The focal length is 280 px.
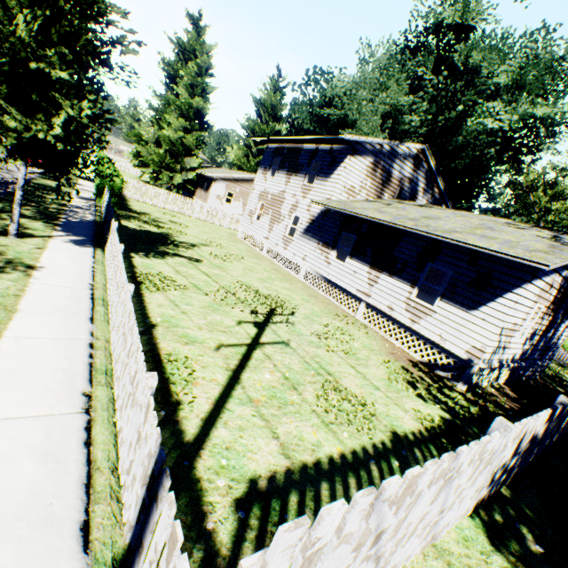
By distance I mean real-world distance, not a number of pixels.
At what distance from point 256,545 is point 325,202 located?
14.1 metres

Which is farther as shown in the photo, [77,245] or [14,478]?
[77,245]

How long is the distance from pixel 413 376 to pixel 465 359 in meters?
2.18

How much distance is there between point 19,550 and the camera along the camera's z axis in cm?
232

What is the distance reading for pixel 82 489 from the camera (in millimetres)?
2885

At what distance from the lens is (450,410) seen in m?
7.86

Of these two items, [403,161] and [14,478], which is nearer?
[14,478]

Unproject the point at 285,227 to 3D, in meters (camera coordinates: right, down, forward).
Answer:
(0.09, -3.84, 19.34)

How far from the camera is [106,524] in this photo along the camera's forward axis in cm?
268

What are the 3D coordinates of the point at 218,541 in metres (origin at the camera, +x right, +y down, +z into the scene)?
(-0.68, 2.70, 2.97)

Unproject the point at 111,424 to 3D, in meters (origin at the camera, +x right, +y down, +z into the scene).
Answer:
(-2.25, 1.83, 3.70)

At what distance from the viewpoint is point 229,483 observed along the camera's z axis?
361 cm

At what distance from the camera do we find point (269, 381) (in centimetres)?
606

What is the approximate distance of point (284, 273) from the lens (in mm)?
17516

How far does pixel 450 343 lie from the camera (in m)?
10.1

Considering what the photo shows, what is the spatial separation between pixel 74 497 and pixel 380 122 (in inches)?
1419

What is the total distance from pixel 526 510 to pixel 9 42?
1333 cm

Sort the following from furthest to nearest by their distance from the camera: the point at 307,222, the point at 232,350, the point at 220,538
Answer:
the point at 307,222, the point at 232,350, the point at 220,538

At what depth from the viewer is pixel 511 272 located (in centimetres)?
900

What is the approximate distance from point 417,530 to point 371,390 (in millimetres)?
4468

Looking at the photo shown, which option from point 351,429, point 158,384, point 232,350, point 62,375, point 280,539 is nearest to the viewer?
point 280,539

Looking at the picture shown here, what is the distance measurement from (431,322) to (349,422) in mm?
6769

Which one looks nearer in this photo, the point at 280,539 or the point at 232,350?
the point at 280,539
